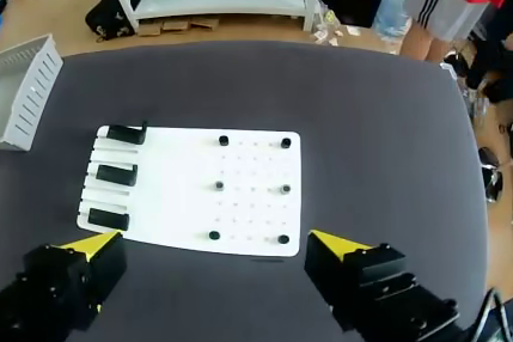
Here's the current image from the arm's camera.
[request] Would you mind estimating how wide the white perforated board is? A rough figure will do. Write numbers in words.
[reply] six inches
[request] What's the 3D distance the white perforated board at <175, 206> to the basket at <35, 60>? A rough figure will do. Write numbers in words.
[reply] fifteen inches
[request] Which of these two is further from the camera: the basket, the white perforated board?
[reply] the basket
